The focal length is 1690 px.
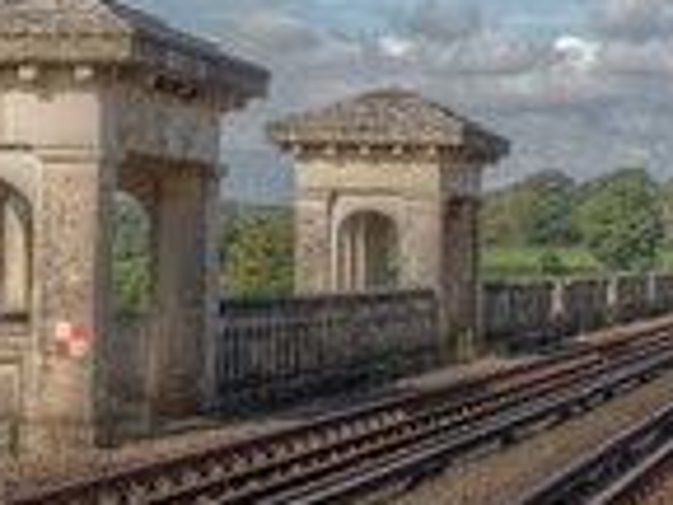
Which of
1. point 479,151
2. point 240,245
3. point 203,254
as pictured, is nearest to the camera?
point 203,254

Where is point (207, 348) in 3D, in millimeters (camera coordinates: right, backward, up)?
(-1504, -19540, -1109)

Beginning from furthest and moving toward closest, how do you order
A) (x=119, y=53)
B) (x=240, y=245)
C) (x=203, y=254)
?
(x=240, y=245), (x=203, y=254), (x=119, y=53)

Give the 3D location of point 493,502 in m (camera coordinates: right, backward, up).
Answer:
(1.19, -13.03, -1.92)

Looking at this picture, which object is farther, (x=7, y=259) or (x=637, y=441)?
(x=7, y=259)

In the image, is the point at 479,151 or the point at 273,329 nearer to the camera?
the point at 273,329

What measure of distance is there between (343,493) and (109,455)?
142 inches

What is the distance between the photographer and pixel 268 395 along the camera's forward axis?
71.6 feet

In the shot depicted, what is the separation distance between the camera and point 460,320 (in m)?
32.6

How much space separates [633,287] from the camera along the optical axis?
5347 centimetres

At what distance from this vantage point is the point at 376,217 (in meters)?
32.2

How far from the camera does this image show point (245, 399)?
21067 mm

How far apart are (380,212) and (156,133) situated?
12.9 metres

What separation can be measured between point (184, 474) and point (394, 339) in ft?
44.6

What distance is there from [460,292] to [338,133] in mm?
4436

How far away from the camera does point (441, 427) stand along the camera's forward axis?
19097mm

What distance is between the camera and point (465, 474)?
1512 centimetres

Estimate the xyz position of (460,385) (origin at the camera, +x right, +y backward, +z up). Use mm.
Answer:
(1806, -25002, -1961)

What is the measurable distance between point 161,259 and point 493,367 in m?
11.3

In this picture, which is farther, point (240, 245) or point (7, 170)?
point (240, 245)

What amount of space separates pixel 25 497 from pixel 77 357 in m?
4.61

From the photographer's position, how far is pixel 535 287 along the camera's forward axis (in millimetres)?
38098

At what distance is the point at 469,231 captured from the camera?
33.3m
